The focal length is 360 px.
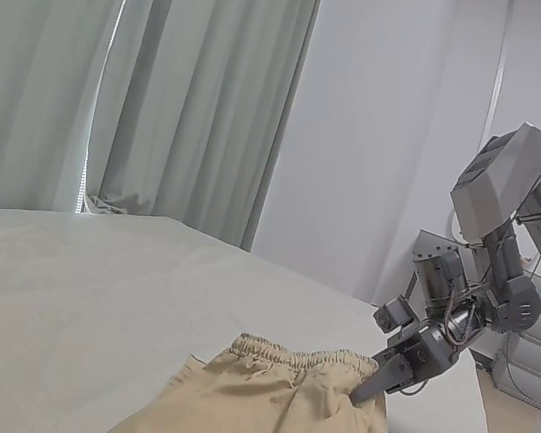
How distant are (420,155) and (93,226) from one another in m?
2.329

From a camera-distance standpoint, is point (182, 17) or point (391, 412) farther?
point (182, 17)

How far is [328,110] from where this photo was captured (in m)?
2.359

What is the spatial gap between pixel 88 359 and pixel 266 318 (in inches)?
17.19

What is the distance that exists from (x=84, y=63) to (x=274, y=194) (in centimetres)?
149.5

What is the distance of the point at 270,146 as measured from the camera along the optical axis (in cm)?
236.7

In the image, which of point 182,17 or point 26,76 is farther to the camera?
point 182,17

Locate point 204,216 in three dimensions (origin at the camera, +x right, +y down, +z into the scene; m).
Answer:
(-0.368, -0.006, 2.026)

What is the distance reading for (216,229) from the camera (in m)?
2.144

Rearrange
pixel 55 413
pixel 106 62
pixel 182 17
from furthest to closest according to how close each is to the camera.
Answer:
pixel 182 17 → pixel 106 62 → pixel 55 413

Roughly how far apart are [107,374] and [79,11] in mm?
1256

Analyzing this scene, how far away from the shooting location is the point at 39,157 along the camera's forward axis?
3.737 ft

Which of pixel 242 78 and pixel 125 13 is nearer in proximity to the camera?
pixel 125 13

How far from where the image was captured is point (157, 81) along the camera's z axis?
146.6 centimetres

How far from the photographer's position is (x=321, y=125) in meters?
2.368

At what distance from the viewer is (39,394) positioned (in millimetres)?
299

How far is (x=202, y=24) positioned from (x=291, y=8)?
82.5 cm

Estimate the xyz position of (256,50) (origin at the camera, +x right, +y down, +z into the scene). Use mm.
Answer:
(-59, -927, 1986)

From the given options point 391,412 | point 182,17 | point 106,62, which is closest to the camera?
point 391,412

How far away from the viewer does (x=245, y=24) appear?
6.131 ft

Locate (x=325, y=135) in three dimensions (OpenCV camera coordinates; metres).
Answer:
(0.357, -0.520, 2.359)

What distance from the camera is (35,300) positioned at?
49.3cm

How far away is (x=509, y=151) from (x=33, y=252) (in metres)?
0.888
